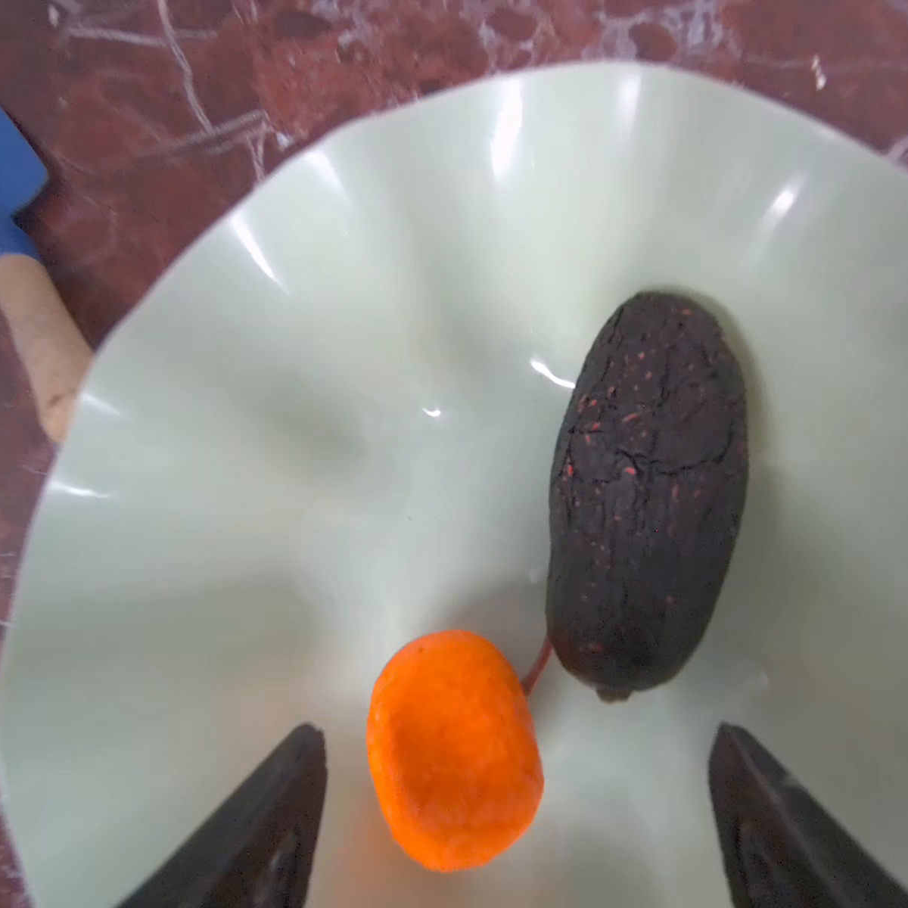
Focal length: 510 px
The avocado is roughly 4 cm across.
The breadth of the small orange is about 4 cm.
The small orange is at a depth of 11 cm.
